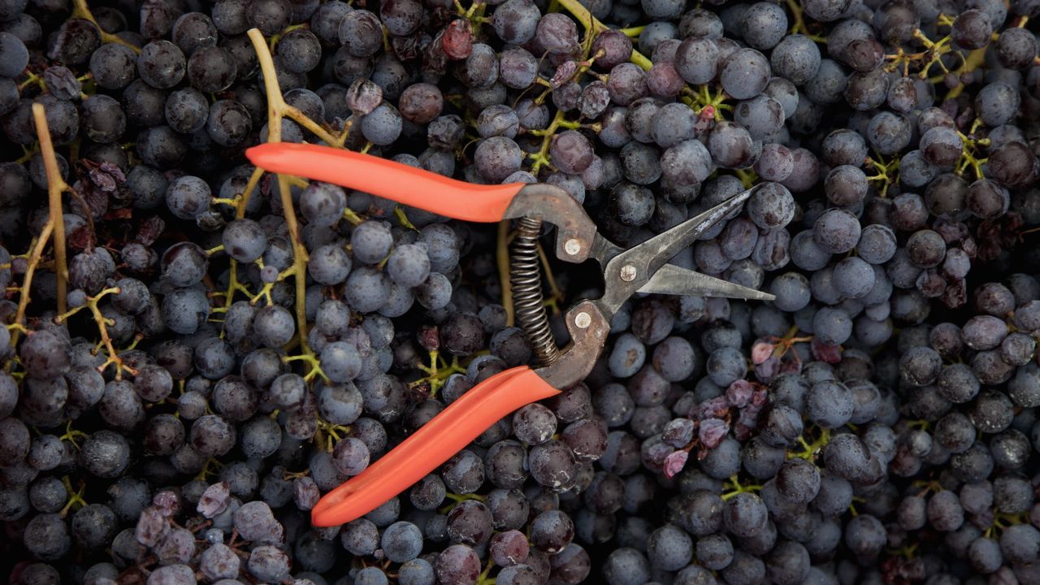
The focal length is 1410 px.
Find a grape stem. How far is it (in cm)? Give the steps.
Pixel: (282, 181)
Edge pixels: (253, 28), (310, 362)
Span in the image = √((310 - 253)² + (362 - 28)²) = 339 px
Real span ≈ 11.4 cm
Depth = focal length × real span / span in the image = 1410 × 11.4 / 339 = 47.4 cm
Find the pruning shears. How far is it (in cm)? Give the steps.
Pixel: (528, 298)
Edge pixels: (312, 510), (753, 189)
Span in the image = √((753 - 312)² + (510 - 189)²) = 545 px
Real span ≈ 18.6 cm
Depth = focal length × real span / span in the image = 1410 × 18.6 / 545 = 48.1 cm
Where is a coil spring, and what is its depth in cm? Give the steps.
Pixel: (530, 291)
Edge pixels: (520, 218), (542, 365)
Span in the image = √((542 - 520)² + (365 - 218)²) = 149 px
Real span ≈ 5.1 cm
Depth = focal length × real span / span in the image = 1410 × 5.1 / 149 = 48.3 cm
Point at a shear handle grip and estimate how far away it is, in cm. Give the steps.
Pixel: (387, 180)
Edge pixels: (245, 151), (508, 205)
Span in the image = √((508 - 245)² + (205 - 151)²) = 268 px
Real span ≈ 8.8 cm
Depth = focal length × real span / span in the image = 1410 × 8.8 / 268 = 46.3 cm
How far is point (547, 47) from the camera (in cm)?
49.6
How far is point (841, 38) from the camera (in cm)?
51.2
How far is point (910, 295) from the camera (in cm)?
52.7
